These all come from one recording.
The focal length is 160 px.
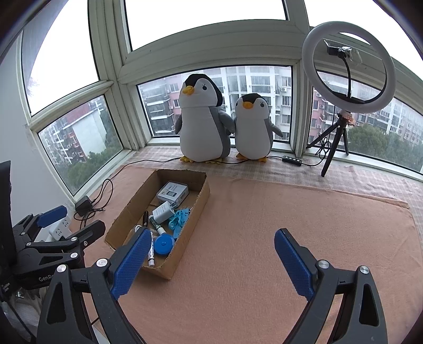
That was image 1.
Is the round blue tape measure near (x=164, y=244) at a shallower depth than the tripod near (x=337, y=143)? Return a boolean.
true
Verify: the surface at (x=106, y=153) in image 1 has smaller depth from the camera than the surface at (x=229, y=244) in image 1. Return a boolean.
false
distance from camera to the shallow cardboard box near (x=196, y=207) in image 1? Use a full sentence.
Judging by eye, the shallow cardboard box near (x=196, y=207) in image 1 is 35.1cm from the camera.
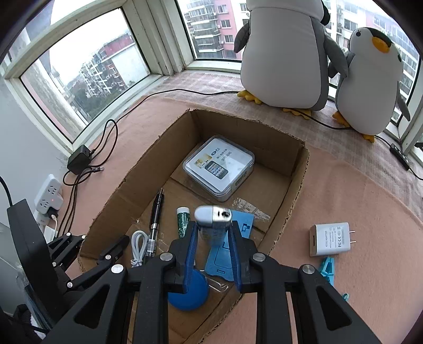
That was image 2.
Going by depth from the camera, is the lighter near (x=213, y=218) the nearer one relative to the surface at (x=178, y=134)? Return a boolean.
true
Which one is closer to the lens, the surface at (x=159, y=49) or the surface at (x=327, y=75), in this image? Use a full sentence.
Of the two, the surface at (x=159, y=49) and the surface at (x=327, y=75), the one nearest the camera is the surface at (x=327, y=75).
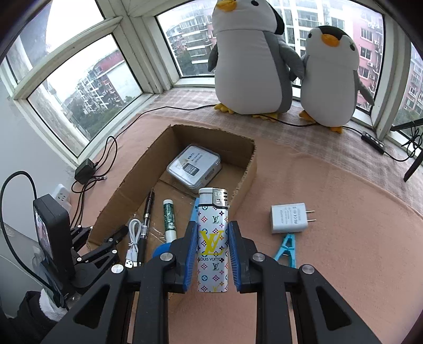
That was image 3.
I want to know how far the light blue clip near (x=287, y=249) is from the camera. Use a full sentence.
From where the picture was taken, the light blue clip near (x=287, y=249) is about 17.6cm away.
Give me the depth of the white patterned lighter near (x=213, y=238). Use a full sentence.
The camera is separated from the white patterned lighter near (x=213, y=238) by 10.9cm.
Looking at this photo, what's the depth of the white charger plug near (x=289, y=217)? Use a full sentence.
Along the camera's viewing axis, the white charger plug near (x=289, y=217) is 18.7cm out.
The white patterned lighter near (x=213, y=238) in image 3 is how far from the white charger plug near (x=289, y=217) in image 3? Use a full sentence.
The 3D distance between the white charger plug near (x=289, y=217) in image 3 and the white patterned lighter near (x=213, y=238) in image 3 comes to 12.5cm.
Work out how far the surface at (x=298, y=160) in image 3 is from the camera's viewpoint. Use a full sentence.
The photo places the surface at (x=298, y=160) in image 3 at a depth of 25.1cm.
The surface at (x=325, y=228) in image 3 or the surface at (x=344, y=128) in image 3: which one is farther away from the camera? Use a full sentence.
Between the surface at (x=325, y=228) in image 3 and the surface at (x=344, y=128) in image 3, the more distant from the lens is the surface at (x=344, y=128) in image 3.
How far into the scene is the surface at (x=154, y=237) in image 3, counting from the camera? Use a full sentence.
Measured from the camera, the surface at (x=154, y=237) in image 3 is 23.7cm away.
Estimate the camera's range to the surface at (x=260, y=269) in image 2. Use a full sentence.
The scene depth at the surface at (x=260, y=269) in image 2 is 7.0cm.
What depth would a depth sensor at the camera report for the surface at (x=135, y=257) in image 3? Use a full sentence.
The photo places the surface at (x=135, y=257) in image 3 at a depth of 20.7cm.
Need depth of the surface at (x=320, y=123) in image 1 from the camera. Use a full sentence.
The camera's distance to the surface at (x=320, y=123) in image 1 comes out to 45.3cm.
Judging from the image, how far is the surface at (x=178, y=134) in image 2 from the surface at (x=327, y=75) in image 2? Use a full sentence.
The direct distance between the surface at (x=178, y=134) in image 2 and the surface at (x=327, y=75) in image 2 works out to 27.6cm.
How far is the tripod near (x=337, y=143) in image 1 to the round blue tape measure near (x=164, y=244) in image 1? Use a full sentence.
The distance from the tripod near (x=337, y=143) in image 1 to the round blue tape measure near (x=164, y=244) in image 1 is 54.3cm.
